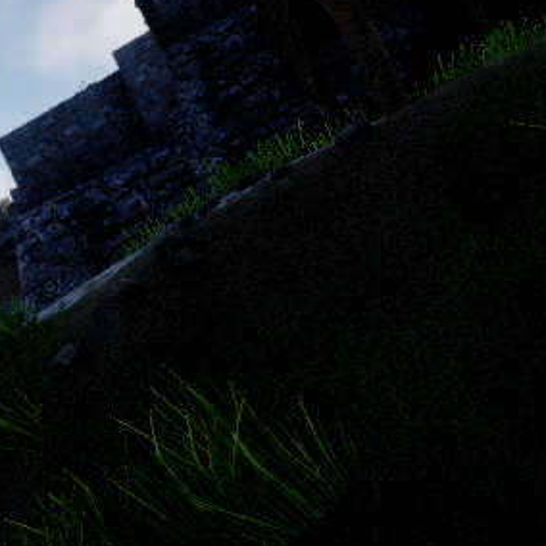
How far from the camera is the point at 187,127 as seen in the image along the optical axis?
1311cm

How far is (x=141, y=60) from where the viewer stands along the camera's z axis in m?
13.4

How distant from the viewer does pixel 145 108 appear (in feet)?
43.9

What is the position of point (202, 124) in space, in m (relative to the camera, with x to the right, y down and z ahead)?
(-1.55, -3.14, 13.12)

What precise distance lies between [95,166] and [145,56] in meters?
2.59

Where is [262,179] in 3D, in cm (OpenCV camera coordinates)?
(-12, -78, 526)

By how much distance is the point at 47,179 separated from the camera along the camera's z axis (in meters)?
13.7

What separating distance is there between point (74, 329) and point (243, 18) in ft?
36.0

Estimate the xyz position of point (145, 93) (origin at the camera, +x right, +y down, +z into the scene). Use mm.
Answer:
(-2843, -3904, 13390)

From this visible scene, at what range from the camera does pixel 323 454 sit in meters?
2.73

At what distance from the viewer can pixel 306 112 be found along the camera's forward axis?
43.7ft

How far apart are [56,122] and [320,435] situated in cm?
1274

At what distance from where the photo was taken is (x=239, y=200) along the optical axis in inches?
188

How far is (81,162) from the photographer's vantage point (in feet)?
44.9

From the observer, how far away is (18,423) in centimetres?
406
